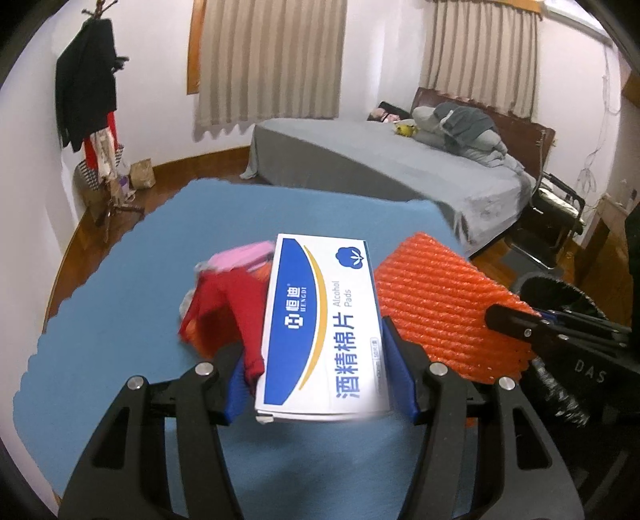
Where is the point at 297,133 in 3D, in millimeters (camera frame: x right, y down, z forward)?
(-153, -808, 1388)

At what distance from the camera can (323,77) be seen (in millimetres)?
2127

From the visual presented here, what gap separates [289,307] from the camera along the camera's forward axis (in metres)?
0.11

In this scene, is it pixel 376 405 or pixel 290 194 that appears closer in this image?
pixel 376 405

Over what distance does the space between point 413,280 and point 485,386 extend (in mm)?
118

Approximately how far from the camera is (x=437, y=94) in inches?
87.06

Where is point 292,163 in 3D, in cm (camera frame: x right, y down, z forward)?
(-18.7, -62.4, 145.7)

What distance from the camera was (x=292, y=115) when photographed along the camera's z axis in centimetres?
226.3

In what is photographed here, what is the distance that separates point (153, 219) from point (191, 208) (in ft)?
0.28

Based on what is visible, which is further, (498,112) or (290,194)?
(498,112)

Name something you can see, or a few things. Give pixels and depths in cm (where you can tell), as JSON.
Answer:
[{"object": "red plastic bag", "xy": [224, 303], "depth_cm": 12.5}, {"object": "coat rack", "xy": [92, 100]}, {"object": "grey bed", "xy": [400, 168], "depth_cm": 91.1}, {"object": "sleeve", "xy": [440, 303], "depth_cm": 16.1}, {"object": "blue table", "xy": [119, 300], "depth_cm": 23.5}]

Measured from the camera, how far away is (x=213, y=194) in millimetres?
476

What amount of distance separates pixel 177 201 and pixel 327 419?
518mm

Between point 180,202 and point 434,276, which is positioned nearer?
point 434,276

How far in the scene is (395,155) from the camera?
108.4cm

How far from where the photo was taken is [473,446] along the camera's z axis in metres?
0.14

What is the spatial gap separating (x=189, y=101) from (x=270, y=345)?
2.46 m

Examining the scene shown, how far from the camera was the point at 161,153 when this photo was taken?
177.8 cm
